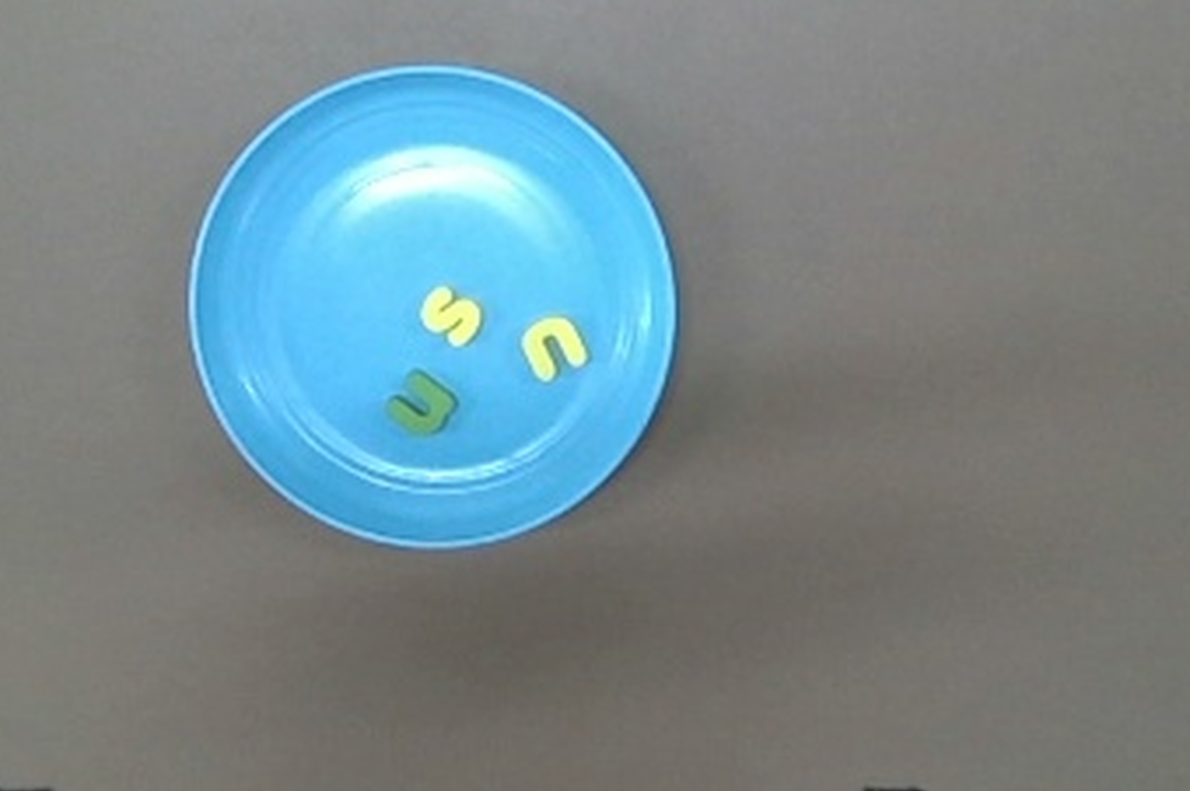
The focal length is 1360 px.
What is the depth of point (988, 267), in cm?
56.6
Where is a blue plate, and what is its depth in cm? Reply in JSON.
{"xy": [295, 460], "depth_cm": 57.0}
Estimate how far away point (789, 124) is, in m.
0.562
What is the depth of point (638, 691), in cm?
59.5
